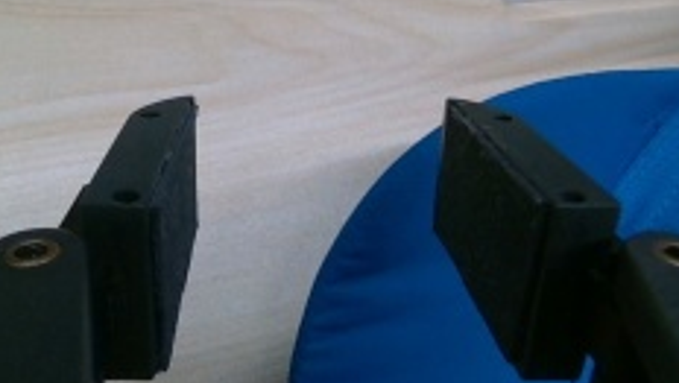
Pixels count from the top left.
**Question:** What's the depth of the blue cap at 475,372 in this frame (cm)? Digits only.
**Answer:** 13

**Question:** Tell me the distance between the camera and the spot at 373,165. [cm] Digits only.
**Answer:** 17

**Question:** please estimate depth for the spot at 554,176
[cm] Digits only.
**Answer:** 8

